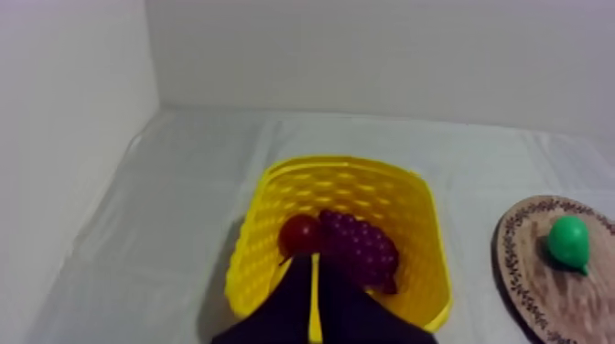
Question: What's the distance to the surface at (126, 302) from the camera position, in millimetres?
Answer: Roughly 369 mm

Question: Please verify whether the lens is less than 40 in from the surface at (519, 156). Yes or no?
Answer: Yes

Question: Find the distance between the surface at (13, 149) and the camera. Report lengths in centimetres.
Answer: Roughly 31.1 cm

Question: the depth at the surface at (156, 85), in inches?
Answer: Roughly 28.3 in

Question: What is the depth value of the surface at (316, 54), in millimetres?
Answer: Roughly 665 mm

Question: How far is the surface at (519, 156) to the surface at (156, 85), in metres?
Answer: Roughly 0.779 m

